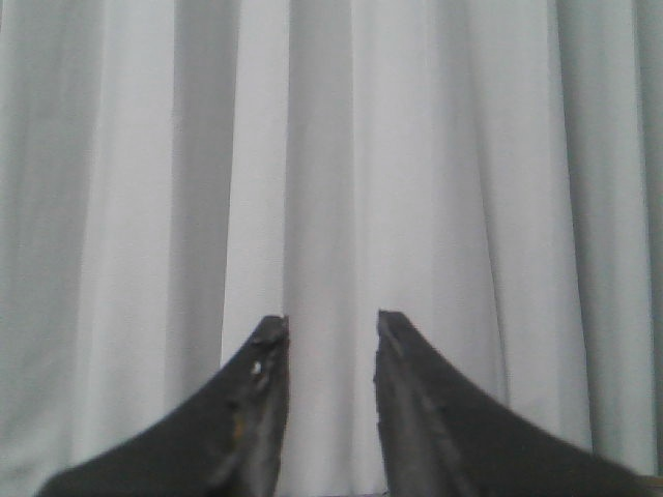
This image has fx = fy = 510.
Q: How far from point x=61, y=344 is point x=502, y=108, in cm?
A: 63.9
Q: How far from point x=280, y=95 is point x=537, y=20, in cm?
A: 36.1
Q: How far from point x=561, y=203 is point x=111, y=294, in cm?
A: 57.7
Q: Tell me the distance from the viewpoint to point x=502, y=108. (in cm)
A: 68.6
